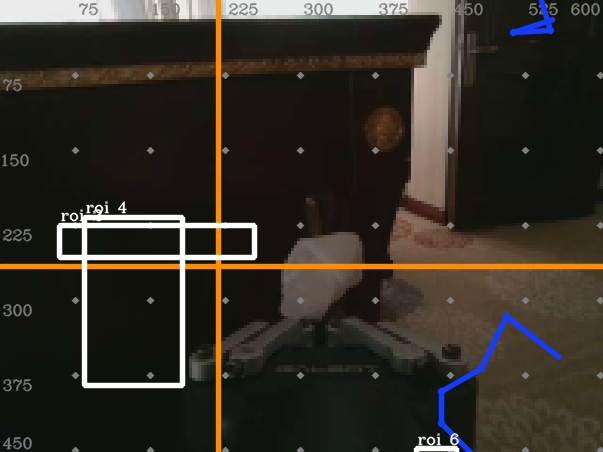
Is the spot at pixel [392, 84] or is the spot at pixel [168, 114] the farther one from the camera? spot at pixel [392, 84]
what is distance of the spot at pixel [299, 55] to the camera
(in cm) 31.8
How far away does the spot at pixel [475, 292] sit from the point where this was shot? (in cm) 140.2
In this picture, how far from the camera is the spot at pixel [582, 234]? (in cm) 183.1
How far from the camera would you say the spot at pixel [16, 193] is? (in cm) 29.7
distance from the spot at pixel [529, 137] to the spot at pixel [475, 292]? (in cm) 101.9
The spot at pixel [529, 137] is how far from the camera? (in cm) 189.6
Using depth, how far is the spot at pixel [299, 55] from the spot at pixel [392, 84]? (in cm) 9.6
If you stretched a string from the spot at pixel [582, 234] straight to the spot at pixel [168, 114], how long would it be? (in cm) 217.4
